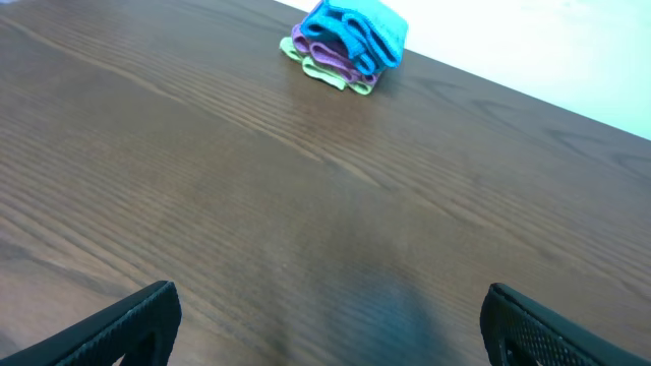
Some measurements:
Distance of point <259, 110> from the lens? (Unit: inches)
14.5 inches, roughly.
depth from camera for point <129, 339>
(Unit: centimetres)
7.4 centimetres.
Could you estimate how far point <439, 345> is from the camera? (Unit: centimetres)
Depth: 22.9 centimetres.
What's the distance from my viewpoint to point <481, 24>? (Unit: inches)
I'd say 21.1 inches.
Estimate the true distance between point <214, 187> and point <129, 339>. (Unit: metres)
About 0.218 metres.
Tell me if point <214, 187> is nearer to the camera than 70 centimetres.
yep
